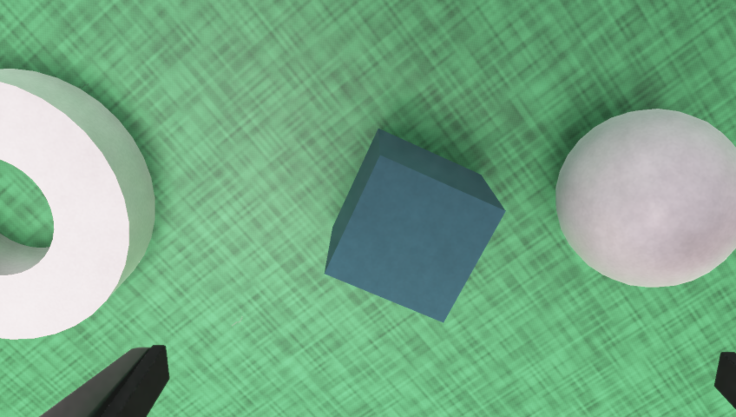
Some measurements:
The point at (x=705, y=32) and the ball at (x=650, y=198) are 58 mm apart.
The camera sees the ball at (x=650, y=198) at a depth of 123 mm.
Of the point at (x=648, y=16) and the point at (x=1, y=388), the one in front from the camera's view is the point at (x=648, y=16).
The straight-line distance between the point at (x=648, y=16) and the cube at (x=412, y=227) is 83 mm.
